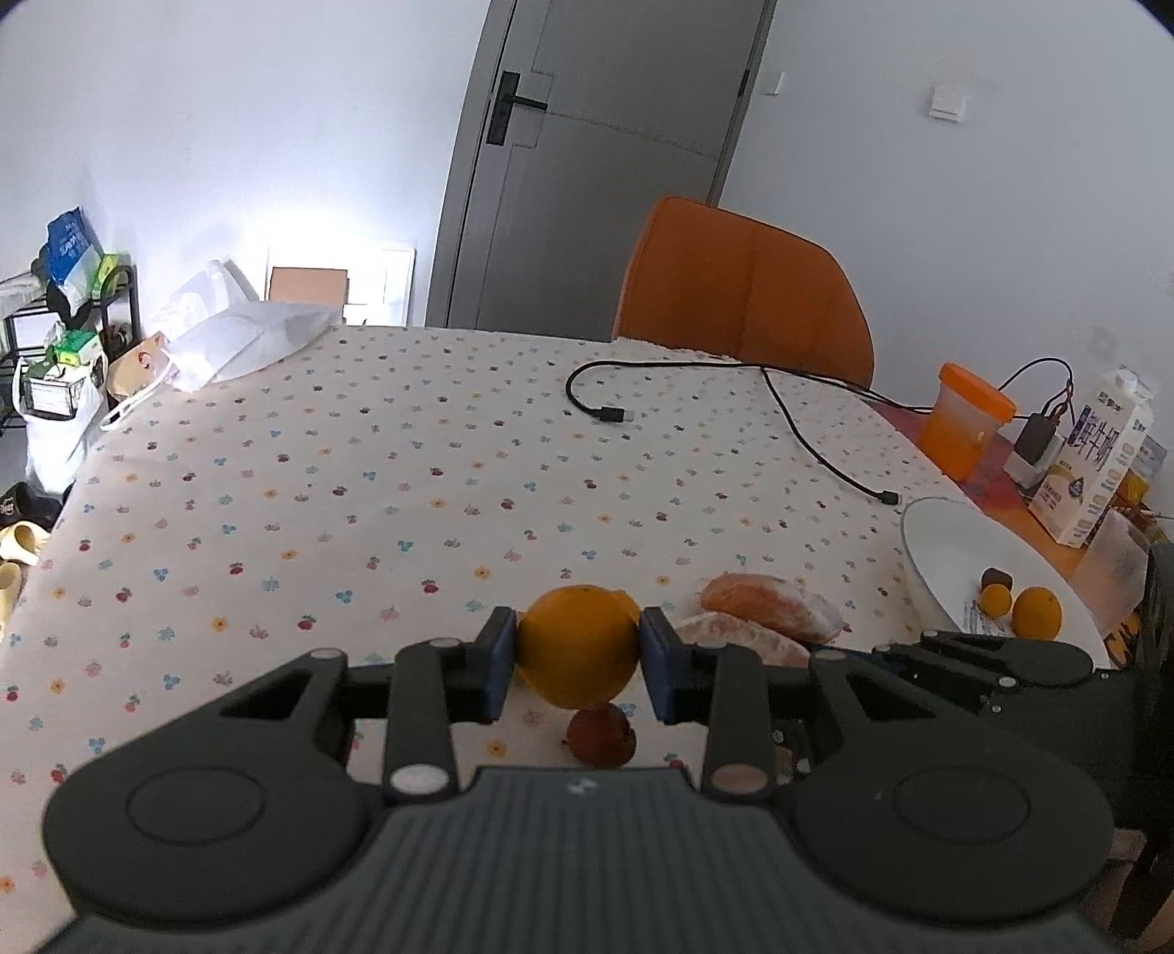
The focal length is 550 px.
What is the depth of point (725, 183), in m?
1.58
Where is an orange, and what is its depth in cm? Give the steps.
Pixel: (577, 637)
Edge pixels: (577, 585), (577, 709)
Apparent span = 709 − 585 = 124 px
Real span ≈ 3.3 cm
Distance from the camera = focal length × real span ÷ apparent span = 550 × 3.3 ÷ 124 = 14.6 cm
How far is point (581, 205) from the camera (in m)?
1.52
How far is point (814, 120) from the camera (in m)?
1.16
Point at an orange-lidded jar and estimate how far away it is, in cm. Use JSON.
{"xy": [968, 415], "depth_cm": 46.7}
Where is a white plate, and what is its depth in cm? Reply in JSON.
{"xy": [952, 541], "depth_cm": 33.3}
